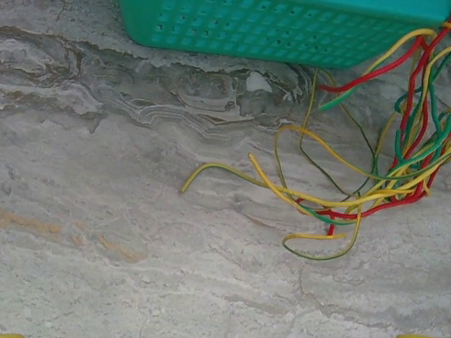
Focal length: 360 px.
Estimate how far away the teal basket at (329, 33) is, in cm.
24.4
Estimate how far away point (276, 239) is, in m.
0.257
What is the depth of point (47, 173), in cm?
22.2
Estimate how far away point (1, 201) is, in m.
0.211
